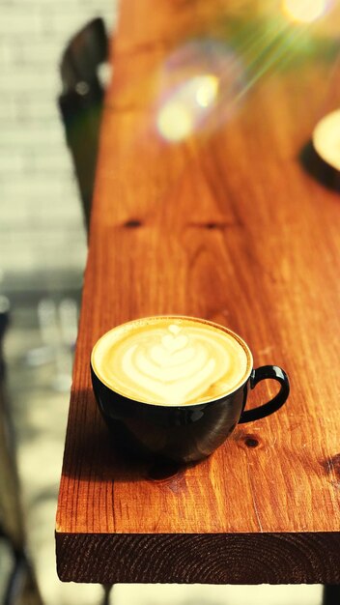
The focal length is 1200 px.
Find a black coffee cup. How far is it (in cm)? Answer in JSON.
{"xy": [184, 418], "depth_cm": 80.2}
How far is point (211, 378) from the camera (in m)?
0.83
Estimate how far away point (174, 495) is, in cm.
81.5
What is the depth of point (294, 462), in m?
0.84
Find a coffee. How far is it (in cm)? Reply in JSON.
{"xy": [172, 360], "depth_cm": 85.1}
